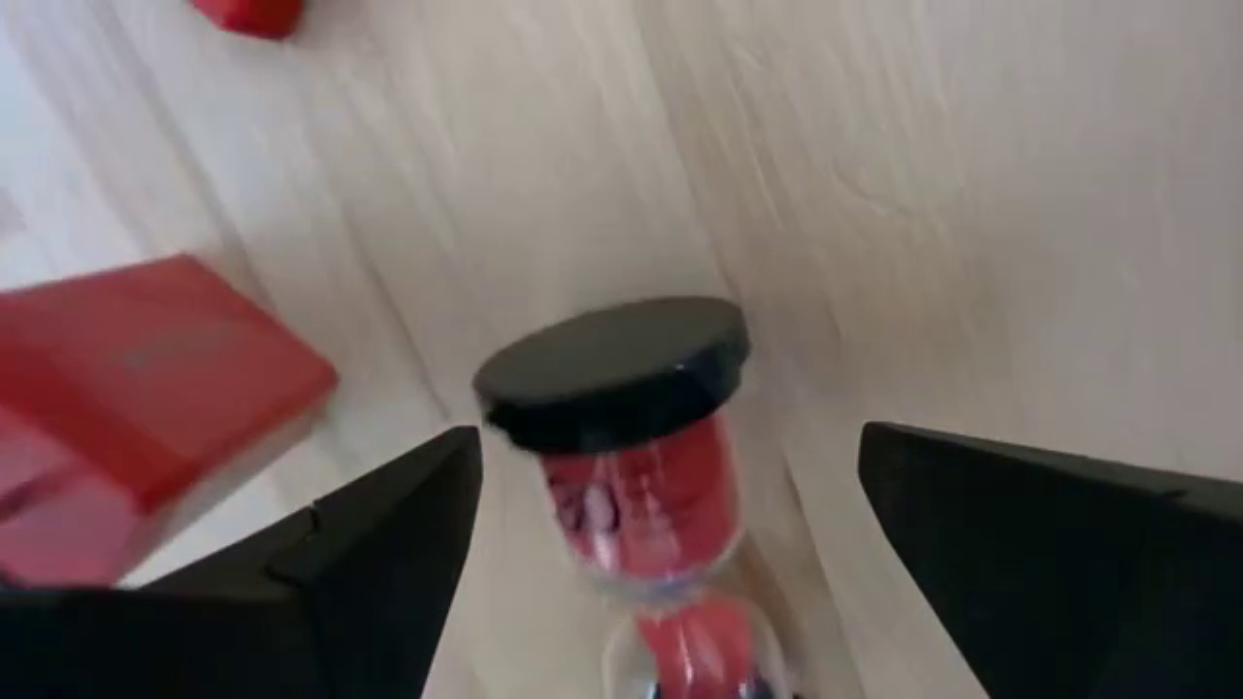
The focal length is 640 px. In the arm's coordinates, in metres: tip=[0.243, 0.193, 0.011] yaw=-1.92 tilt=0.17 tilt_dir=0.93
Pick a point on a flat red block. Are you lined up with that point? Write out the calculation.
Flat red block: at (134, 397)
Going straight down, the gripper lands at: (681, 457)
Error right in the image ≈ -0.089 m
Error up in the image ≈ 0.012 m
Image right, in the arm's axes = (cos(yaw), sin(yaw)) = (cos(-1.92), sin(-1.92)) = (-0.342, -0.940)
Image up, in the arm's axes = (-sin(yaw), cos(yaw)) = (0.940, -0.342)
Move = error right × image right + error up × image up = -0.089 × (-0.342, -0.940) + 0.012 × (0.940, -0.342) = (0.042, 0.080) m
New position = tip + move = (0.243, 0.193) + (0.042, 0.080) = (0.285, 0.273) m
Length of the move = √(0.042² + 0.080²) = 0.090 m
Lined up (within 0.02 m)? 0.090 ≥ 0.02, so no
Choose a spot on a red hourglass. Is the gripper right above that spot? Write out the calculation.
Red hourglass: at (626, 466)
Going straight down, the gripper lands at: (681, 457)
Error right in the image ≈ -0.009 m
Error up in the image ≈ 0.003 m
Image right, in the arm's axes = (cos(yaw), sin(yaw)) = (cos(-1.92), sin(-1.92)) = (-0.342, -0.940)
Image up, in the arm's axes = (-sin(yaw), cos(yaw)) = (0.940, -0.342)
Move = error right × image right + error up × image up = -0.009 × (-0.342, -0.940) + 0.003 × (0.940, -0.342) = (0.006, 0.007) m
New position = tip + move = (0.243, 0.193) + (0.006, 0.007) = (0.249, 0.200) m
Length of the move = √(0.006² + 0.007²) = 0.009 m
Lined up (within 0.02 m)? 0.009 < 0.02, so yes
